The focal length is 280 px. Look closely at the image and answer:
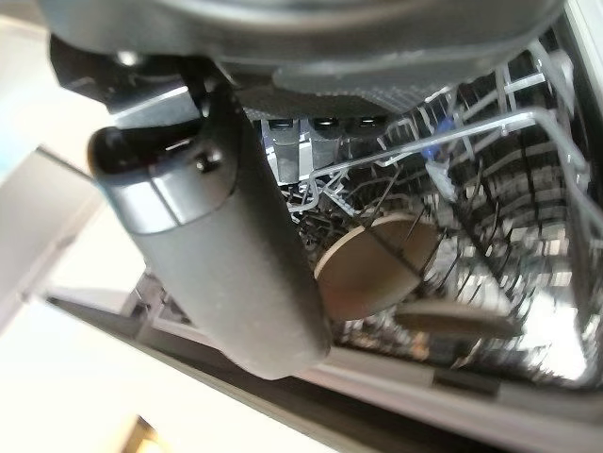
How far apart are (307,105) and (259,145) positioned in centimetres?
2.1

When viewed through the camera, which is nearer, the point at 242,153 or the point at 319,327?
the point at 242,153

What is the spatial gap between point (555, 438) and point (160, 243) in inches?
5.58

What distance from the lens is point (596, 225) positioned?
0.465 ft

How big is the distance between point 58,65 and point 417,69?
66 millimetres

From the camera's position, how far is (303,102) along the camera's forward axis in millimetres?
74

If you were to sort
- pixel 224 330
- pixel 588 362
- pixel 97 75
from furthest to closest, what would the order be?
pixel 588 362 > pixel 224 330 > pixel 97 75

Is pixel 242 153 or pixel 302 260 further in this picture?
pixel 302 260

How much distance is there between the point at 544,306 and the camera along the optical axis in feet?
0.50

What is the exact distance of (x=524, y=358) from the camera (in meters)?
0.13

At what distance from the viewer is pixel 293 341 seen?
86 millimetres

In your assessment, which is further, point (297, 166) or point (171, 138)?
point (297, 166)

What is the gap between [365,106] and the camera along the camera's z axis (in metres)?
0.08

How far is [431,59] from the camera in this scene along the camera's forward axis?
0.166 ft

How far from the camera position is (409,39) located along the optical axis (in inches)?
1.86

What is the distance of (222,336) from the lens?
0.264 ft

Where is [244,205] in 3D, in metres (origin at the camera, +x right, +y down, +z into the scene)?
(-0.012, -0.006, 0.061)

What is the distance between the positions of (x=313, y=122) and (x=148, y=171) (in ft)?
0.21

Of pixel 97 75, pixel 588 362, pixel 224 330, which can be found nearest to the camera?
pixel 97 75

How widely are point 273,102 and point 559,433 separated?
0.14 metres

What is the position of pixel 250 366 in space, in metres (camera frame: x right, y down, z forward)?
(-0.016, 0.042, 0.093)

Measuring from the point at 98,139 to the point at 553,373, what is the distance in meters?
0.18

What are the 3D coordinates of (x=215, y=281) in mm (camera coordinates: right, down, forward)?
(-20, 11, 67)
